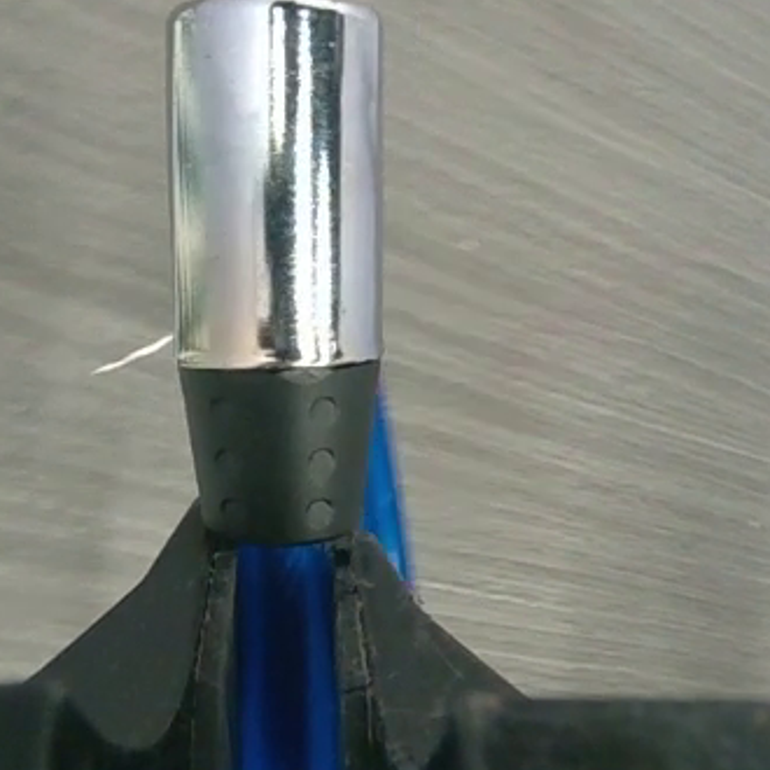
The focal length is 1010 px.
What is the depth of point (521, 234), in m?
0.322
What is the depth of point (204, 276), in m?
0.108
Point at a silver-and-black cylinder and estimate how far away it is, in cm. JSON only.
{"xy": [276, 57], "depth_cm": 10.2}
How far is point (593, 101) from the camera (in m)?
0.343
